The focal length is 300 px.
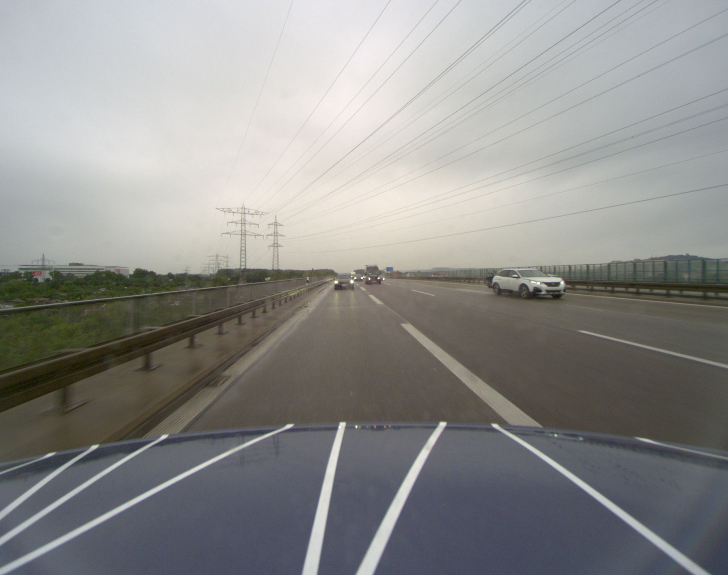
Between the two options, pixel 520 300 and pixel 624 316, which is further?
pixel 520 300

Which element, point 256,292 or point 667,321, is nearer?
point 667,321

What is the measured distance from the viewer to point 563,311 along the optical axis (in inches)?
442

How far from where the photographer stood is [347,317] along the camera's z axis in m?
10.5

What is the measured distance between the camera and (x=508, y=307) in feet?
41.9

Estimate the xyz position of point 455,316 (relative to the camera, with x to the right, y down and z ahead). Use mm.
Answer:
(3060, 979, 10443)

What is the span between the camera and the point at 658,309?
11347 millimetres

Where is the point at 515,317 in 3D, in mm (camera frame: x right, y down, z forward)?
(4838, 951, 10042)

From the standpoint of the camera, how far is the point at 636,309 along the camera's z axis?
11.4m

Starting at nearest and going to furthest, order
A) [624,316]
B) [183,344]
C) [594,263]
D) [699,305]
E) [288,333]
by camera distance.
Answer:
1. [183,344]
2. [288,333]
3. [624,316]
4. [699,305]
5. [594,263]

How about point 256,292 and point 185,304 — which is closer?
point 185,304

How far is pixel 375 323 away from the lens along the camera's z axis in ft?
30.4

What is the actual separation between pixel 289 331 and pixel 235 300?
3013 millimetres

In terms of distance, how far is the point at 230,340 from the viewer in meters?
6.94

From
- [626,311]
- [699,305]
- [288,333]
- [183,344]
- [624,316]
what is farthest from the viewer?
[699,305]

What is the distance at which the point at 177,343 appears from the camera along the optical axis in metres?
4.63

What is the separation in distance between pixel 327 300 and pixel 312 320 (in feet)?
25.3

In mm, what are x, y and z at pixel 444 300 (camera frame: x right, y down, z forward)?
(4127, 663, 15960)

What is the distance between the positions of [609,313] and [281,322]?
10.9 metres

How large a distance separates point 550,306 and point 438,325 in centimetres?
629

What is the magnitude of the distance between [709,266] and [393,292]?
103ft

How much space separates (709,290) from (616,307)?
157 inches

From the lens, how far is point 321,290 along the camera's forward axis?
1038 inches
